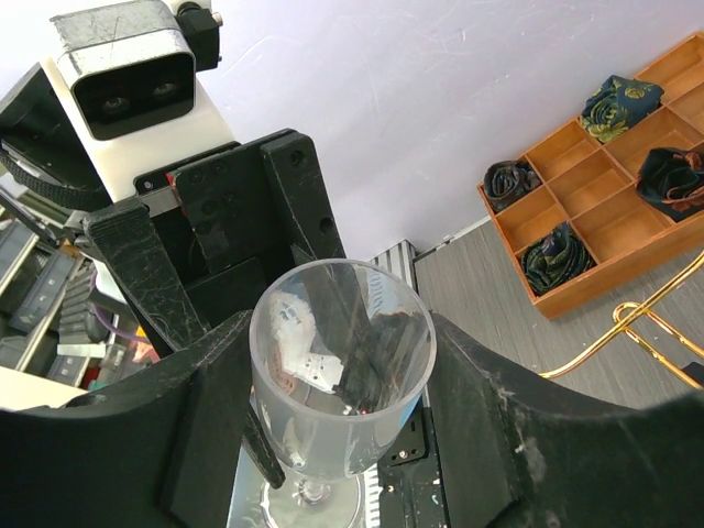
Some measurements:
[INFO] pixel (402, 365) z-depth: 140 mm
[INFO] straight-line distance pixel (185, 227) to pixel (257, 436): 96 mm
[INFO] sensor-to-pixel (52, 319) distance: 3372 mm
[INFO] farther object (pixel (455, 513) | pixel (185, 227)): pixel (185, 227)
